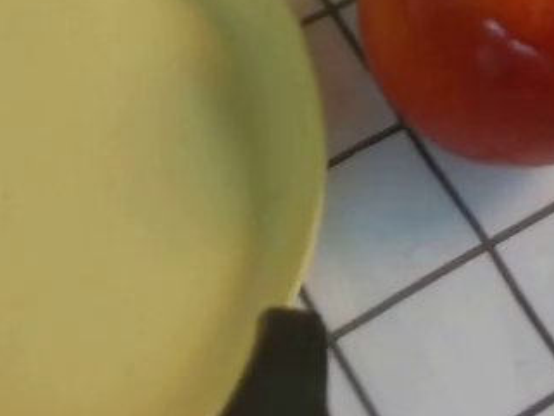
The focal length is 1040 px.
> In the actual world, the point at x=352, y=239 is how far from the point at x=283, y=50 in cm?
5.4
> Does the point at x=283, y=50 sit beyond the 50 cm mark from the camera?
no
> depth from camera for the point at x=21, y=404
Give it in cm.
26.3
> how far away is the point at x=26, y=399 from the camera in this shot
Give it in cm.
26.3
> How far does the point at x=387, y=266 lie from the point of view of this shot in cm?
27.7
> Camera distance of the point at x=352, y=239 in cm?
27.9
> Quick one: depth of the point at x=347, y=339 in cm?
27.1
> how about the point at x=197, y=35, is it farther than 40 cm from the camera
no
